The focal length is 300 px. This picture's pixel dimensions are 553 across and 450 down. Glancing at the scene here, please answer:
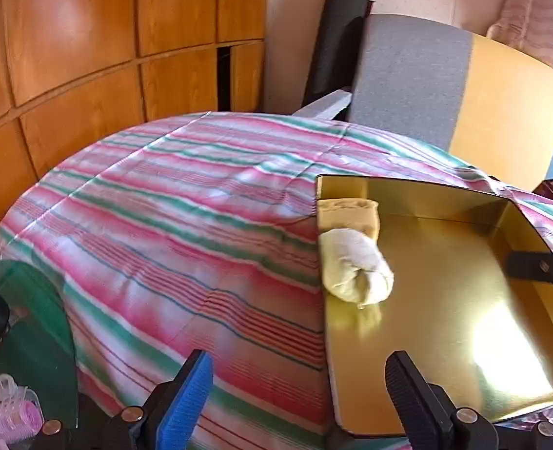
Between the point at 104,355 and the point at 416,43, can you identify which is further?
the point at 416,43

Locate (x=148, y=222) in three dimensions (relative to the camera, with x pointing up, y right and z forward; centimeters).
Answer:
(0.7, -15.9, 35.0)

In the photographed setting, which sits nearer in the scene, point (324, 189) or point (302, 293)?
point (302, 293)

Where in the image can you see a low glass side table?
(37,347)

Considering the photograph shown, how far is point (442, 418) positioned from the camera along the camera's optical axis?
6.1cm

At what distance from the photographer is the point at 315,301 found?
25.6 cm

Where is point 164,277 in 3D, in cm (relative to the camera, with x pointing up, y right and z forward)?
(-4.9, -11.0, 27.6)

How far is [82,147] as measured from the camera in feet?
2.107

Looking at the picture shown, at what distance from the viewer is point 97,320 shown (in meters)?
0.230

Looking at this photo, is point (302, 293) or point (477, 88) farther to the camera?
point (477, 88)

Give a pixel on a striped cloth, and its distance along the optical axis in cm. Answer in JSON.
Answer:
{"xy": [183, 235], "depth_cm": 33.0}

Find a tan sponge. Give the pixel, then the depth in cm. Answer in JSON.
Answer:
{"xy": [351, 218], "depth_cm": 29.5}

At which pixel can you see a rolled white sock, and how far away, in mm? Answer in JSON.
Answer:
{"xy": [356, 269], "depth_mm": 227}

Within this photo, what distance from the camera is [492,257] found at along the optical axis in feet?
0.985

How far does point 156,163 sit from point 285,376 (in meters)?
0.423

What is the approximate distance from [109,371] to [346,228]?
251mm

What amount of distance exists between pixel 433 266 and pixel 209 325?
0.235 metres

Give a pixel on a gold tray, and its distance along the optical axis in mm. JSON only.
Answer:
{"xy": [544, 367], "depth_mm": 178}

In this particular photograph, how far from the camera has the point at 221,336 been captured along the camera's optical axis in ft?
0.729

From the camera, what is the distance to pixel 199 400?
0.090 metres

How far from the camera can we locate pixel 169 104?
893 millimetres

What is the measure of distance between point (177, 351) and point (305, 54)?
1.359 metres
